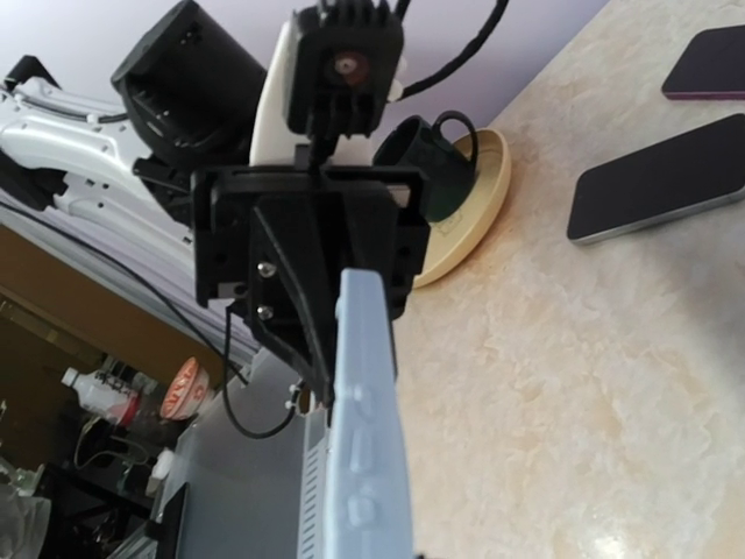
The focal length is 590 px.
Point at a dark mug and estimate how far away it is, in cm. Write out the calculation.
Pixel: (417, 144)
Edge pixels: (403, 121), (470, 193)
Size in pixels = √((470 − 403)² + (193 − 121)²) = 98 px
Real size ≈ 10.6 cm
Distance = focal length × real size / size in pixels = 590 × 10.6 / 98 = 63.8 cm
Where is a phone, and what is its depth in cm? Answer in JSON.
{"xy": [689, 174], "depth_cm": 35.9}
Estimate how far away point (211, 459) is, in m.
0.819
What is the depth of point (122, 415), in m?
0.977
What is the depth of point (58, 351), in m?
5.291
